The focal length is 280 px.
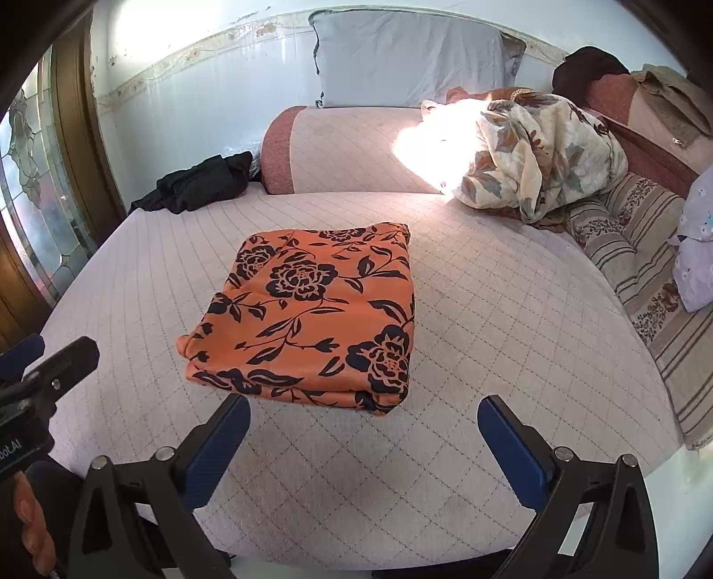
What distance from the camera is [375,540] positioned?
17.1 centimetres

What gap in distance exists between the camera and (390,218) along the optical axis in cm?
52.0

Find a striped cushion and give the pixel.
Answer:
[633, 267]

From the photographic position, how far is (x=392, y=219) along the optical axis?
20.17 inches

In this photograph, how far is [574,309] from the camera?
34.1 centimetres

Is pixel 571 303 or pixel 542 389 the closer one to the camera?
pixel 542 389

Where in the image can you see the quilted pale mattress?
(490,312)

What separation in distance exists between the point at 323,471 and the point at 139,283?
0.472 metres

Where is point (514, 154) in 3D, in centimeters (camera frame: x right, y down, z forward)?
(30.9, -31.9, 41.9)

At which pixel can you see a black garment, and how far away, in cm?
(196,182), 55.3 cm

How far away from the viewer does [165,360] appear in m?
0.284

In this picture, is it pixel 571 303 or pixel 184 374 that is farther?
pixel 571 303

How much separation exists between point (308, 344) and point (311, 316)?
3.3cm

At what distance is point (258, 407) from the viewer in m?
0.251

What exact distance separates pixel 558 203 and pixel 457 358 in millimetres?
481

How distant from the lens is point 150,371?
27.0 cm

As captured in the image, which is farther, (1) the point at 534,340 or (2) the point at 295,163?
(2) the point at 295,163

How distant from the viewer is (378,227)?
15.92 inches

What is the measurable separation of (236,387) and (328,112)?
2.352ft

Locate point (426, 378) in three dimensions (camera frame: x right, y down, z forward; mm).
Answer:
(70, 70, 279)

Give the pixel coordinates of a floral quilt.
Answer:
[543, 151]
